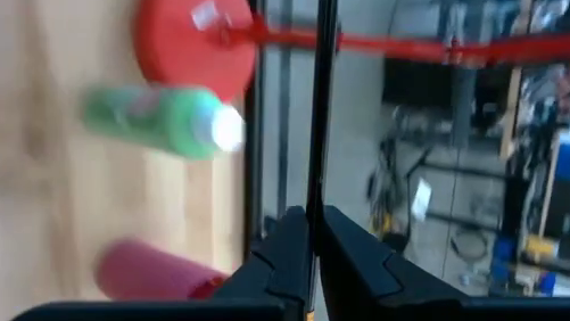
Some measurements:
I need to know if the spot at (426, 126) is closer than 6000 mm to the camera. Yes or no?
yes

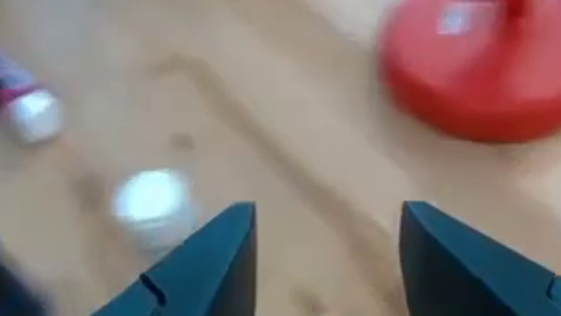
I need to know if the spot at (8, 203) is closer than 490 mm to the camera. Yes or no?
yes

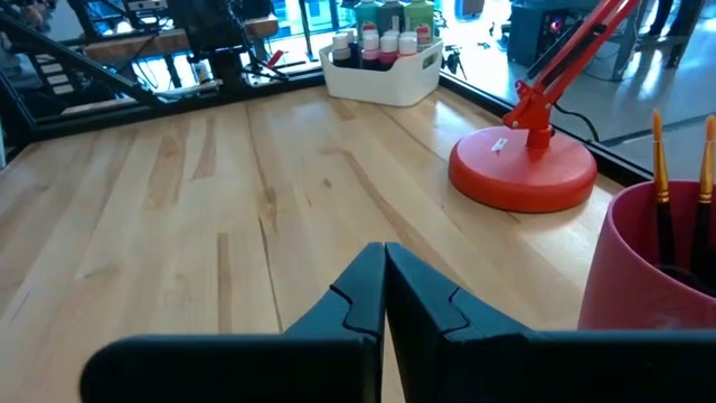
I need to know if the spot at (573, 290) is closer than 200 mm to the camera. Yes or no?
no

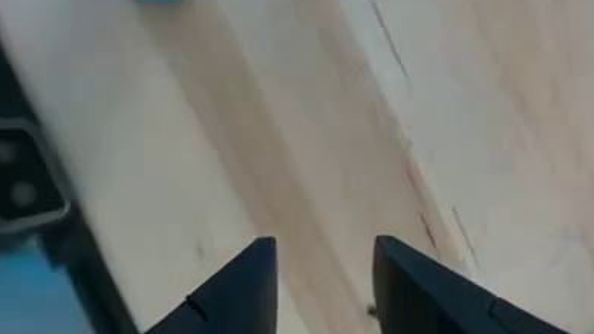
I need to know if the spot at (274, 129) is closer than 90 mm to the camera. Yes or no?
no

